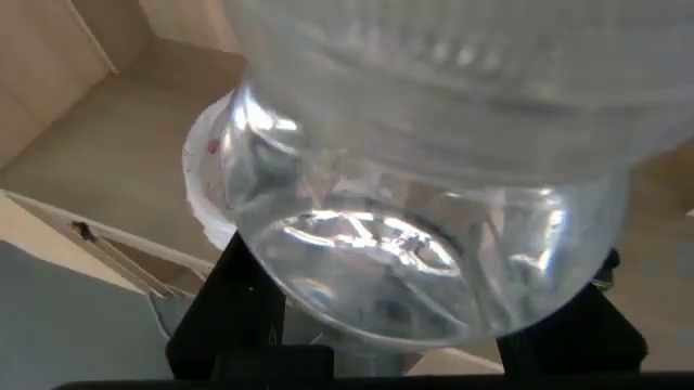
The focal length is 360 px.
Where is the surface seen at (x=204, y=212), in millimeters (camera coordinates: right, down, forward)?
(-207, 29, 519)

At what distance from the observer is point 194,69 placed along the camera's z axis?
2.673 ft

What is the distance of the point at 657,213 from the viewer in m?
0.588

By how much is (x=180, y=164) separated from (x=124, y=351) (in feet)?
2.760

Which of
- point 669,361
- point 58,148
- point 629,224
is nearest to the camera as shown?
point 669,361

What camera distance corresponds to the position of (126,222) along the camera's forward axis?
0.601 metres

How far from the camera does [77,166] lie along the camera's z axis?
0.671m

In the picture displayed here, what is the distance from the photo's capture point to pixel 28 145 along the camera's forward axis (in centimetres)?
67.0

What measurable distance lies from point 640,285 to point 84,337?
1491 millimetres

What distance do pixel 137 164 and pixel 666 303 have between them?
901mm

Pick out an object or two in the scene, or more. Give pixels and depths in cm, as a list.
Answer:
- white bag [200, 172]: 55.9 cm

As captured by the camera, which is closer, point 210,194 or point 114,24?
point 210,194

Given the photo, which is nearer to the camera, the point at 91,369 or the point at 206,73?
the point at 206,73

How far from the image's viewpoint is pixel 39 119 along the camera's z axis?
0.671 m

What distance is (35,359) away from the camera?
1.128 meters

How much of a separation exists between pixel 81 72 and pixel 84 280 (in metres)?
0.888

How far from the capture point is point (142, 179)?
650mm

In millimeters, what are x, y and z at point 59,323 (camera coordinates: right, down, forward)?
(-968, 443, 1189)
